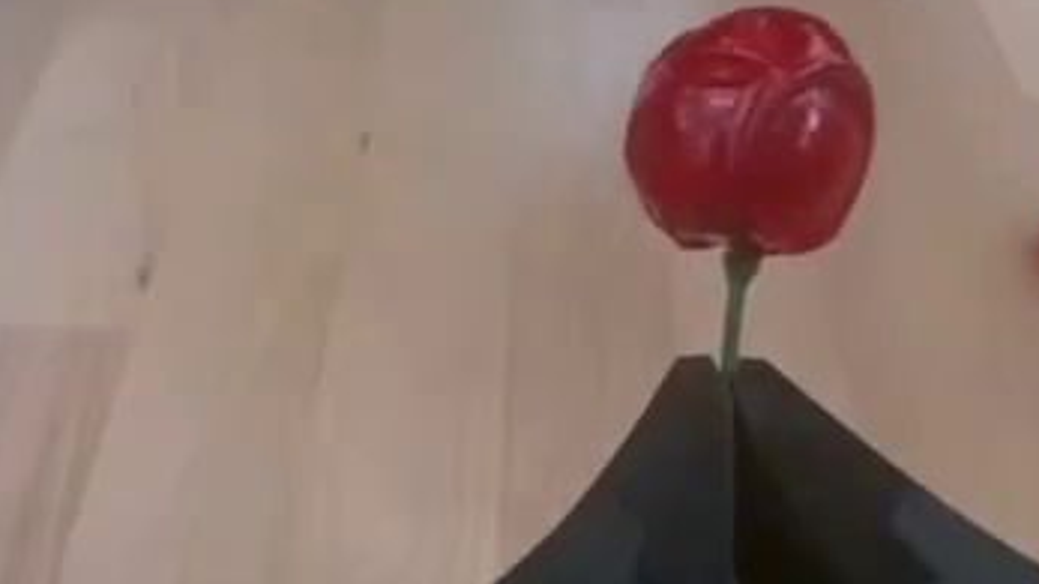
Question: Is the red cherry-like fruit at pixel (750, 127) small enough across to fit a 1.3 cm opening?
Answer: no

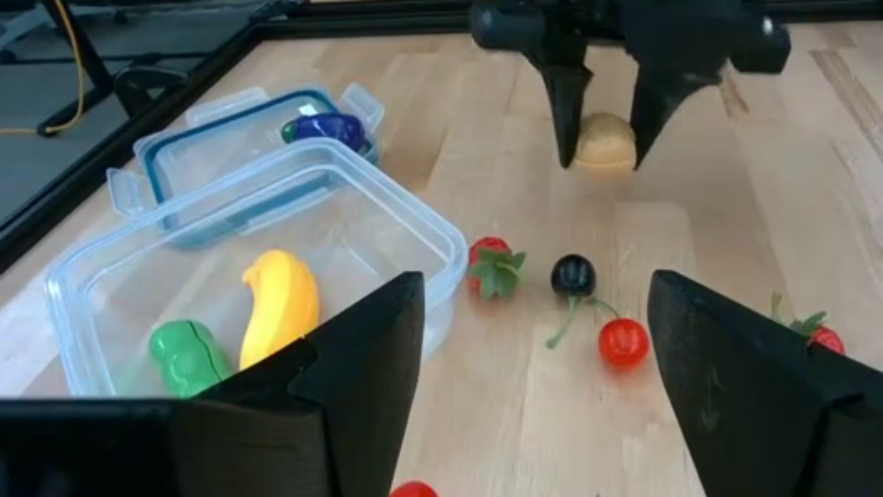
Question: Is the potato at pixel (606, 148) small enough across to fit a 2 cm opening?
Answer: no

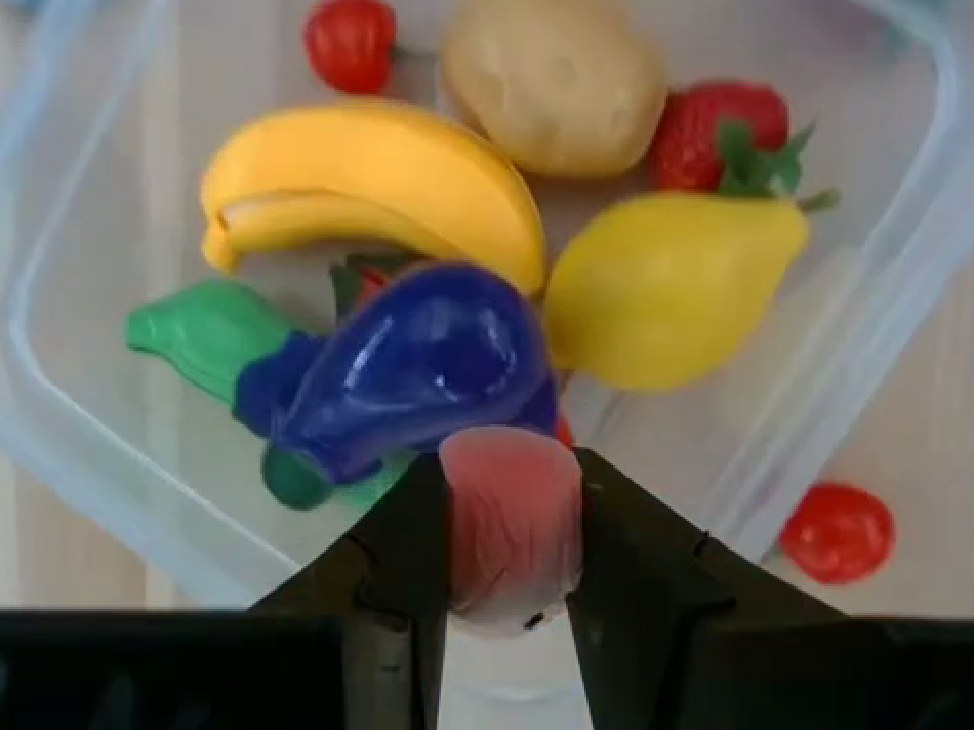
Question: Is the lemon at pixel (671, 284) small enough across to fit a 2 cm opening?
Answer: no

